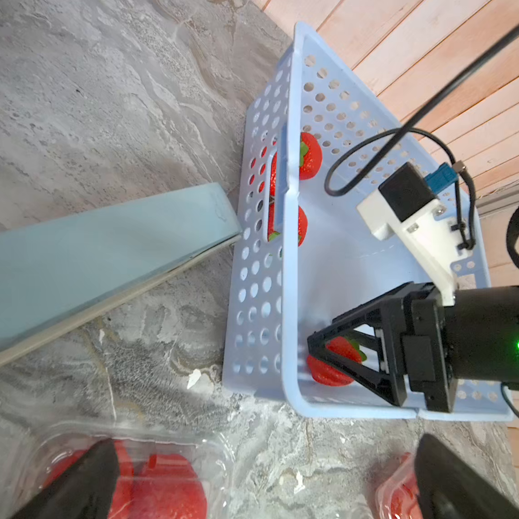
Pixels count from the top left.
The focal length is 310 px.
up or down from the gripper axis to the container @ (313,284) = down
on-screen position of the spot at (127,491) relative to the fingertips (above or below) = below
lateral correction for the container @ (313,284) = right
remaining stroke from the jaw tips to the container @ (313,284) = 19 cm
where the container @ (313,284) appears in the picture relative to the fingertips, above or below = above
